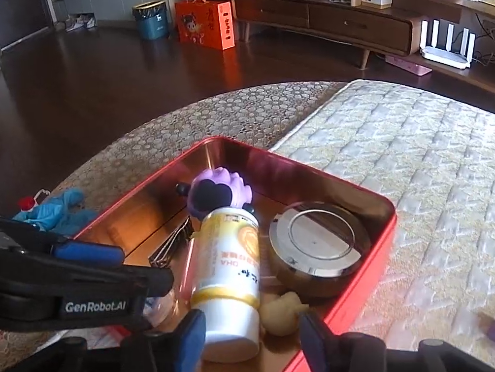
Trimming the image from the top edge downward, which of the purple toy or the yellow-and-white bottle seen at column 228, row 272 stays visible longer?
the yellow-and-white bottle
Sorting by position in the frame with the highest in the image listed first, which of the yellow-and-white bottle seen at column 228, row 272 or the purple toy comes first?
the purple toy
